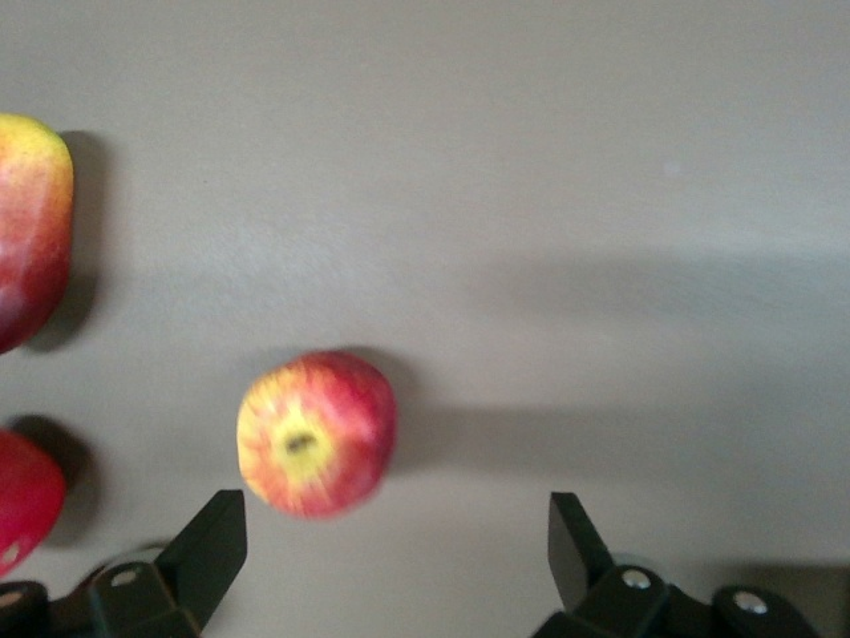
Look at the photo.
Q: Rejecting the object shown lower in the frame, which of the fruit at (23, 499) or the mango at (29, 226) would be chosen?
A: the mango
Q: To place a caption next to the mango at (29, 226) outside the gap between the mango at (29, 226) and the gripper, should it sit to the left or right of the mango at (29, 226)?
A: left
